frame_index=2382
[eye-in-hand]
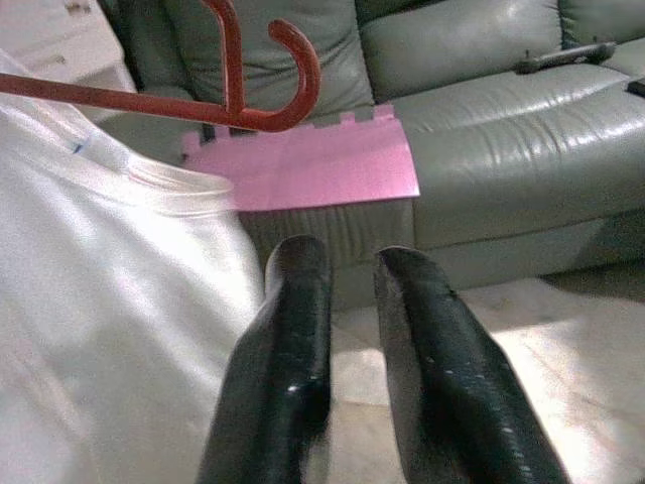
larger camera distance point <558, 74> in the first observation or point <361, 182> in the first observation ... point <558, 74> in the first observation
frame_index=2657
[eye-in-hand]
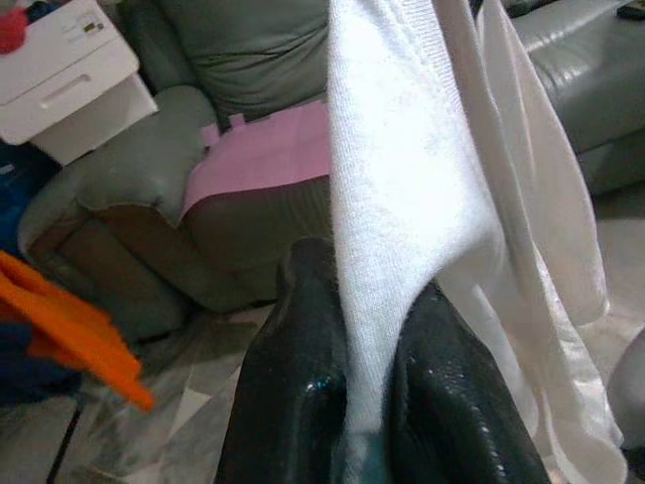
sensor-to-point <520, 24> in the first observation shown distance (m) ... 1.036
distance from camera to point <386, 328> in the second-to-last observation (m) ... 0.086
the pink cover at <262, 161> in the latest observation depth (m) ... 0.900
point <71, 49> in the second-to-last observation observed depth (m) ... 0.856
